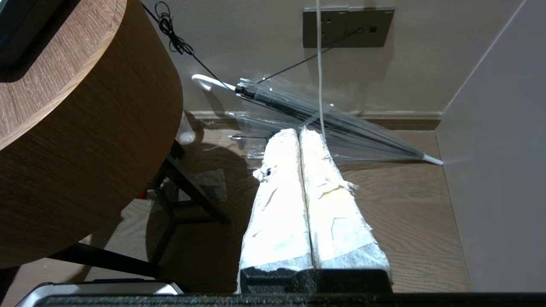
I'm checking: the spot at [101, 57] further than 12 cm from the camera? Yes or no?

Yes.

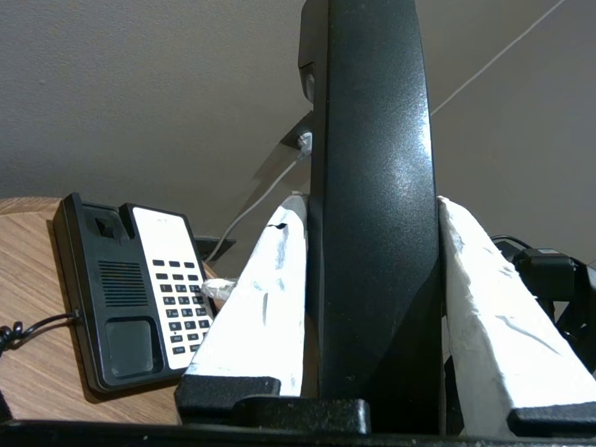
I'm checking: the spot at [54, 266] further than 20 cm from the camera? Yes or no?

Yes.

